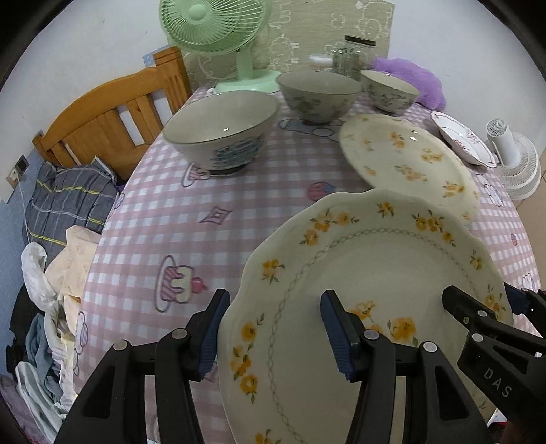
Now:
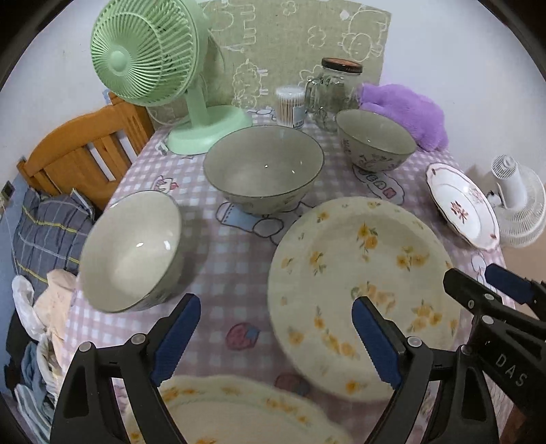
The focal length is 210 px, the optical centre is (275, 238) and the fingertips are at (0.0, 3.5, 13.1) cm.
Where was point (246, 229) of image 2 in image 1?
[306, 132]
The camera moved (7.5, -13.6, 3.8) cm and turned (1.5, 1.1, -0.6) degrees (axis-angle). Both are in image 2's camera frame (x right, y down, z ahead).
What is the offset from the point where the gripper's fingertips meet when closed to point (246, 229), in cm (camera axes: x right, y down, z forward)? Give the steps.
Same point in image 1: (306, 132)
Lens distortion: too large to triangulate
Estimated depth ≈ 24.3 cm
Right of the camera = (x − centre x) × depth / focal length = (246 − 275) × 24.3 / 210 = -3.4 cm
Down from the camera = (y − centre y) × depth / focal length = (229 − 238) × 24.3 / 210 = -1.0 cm
From the fingertips = (right, down, depth) − fingertips = (-3.4, -1.0, 24.3) − (0.0, 3.5, 13.1) = (-3.4, -4.5, 11.2) cm
Would closing now pinch that exact spot? no
